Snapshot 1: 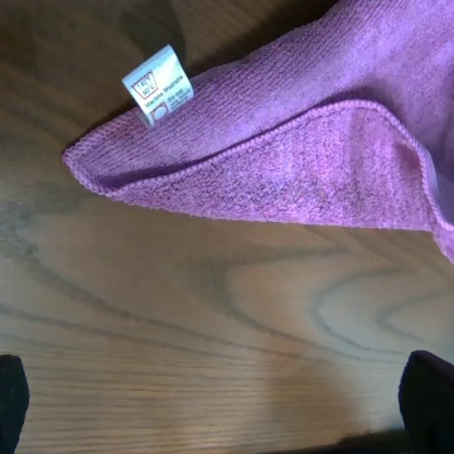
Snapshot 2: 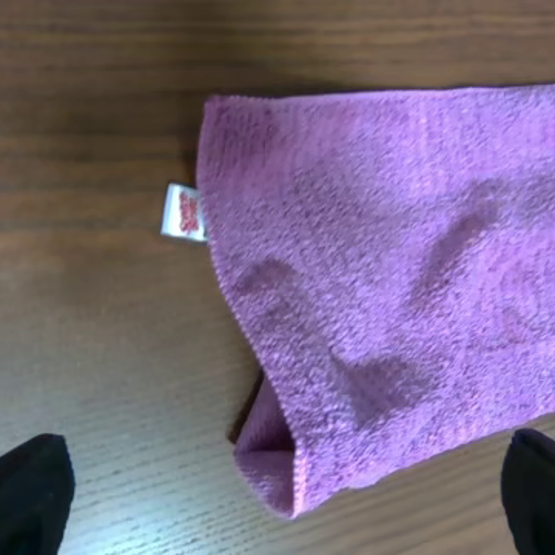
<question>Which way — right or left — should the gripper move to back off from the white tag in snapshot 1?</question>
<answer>Right</answer>
